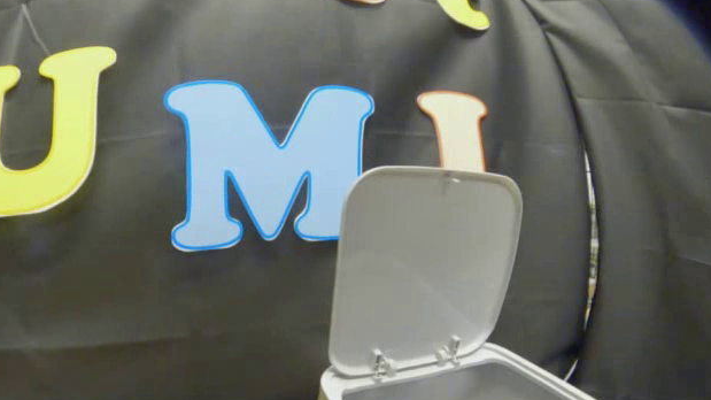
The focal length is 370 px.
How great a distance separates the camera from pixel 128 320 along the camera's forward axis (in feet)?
1.618

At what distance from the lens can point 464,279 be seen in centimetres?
36.0

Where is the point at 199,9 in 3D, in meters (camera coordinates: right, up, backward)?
(-0.257, 0.448, -0.602)

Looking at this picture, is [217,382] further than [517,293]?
No

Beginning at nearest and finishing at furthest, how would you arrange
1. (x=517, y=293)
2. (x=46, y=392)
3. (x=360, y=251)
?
1. (x=360, y=251)
2. (x=46, y=392)
3. (x=517, y=293)

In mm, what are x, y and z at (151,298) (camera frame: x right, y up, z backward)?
(-334, -181, -517)

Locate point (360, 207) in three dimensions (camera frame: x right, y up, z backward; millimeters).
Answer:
(4, -7, -296)

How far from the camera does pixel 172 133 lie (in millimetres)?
560

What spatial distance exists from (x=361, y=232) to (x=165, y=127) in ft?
1.448

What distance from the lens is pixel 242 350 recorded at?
58.4 cm

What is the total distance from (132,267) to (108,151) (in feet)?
0.758

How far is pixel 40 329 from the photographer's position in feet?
1.354

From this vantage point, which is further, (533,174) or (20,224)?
(533,174)

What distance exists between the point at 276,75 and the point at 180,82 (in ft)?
0.579

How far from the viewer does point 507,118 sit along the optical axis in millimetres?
896

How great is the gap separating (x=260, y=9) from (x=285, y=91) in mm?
225

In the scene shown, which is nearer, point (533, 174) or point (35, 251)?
point (35, 251)

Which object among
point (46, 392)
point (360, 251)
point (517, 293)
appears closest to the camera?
point (360, 251)

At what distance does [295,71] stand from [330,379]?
60.5 cm

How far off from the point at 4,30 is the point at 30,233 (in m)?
0.510

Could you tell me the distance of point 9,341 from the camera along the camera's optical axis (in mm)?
377

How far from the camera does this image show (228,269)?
58.4cm

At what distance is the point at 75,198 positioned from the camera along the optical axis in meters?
0.471
